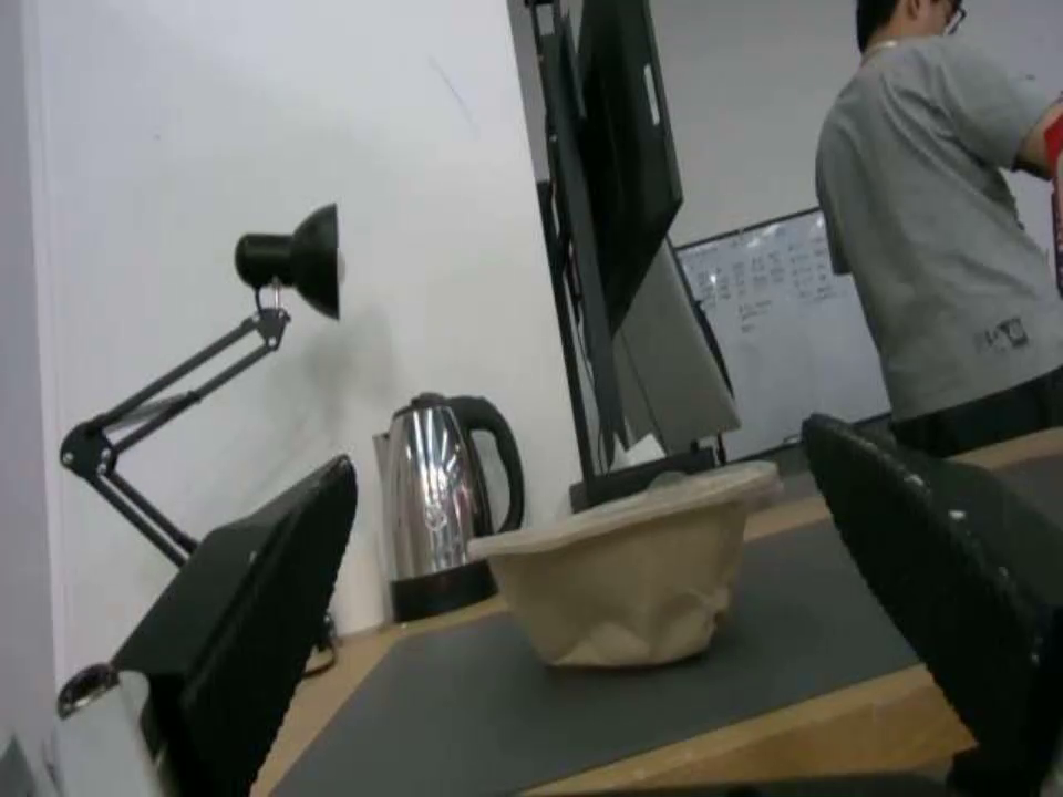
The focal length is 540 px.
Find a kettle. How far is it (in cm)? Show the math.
Pixel: (437, 507)
Endpoints: (384, 511), (523, 497)
Span in the image = sqrt((523 - 384)**2 + (511 - 497)**2) = 140 px
Actual span ~ 20.1 cm
Distance from the camera = focal length * actual span / span in the image = 540 * 20.1 / 140 = 77.5 cm
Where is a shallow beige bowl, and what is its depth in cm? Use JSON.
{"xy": [626, 585], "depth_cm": 27.4}
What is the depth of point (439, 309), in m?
0.909
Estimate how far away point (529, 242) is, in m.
0.922
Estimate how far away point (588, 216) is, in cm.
105.4
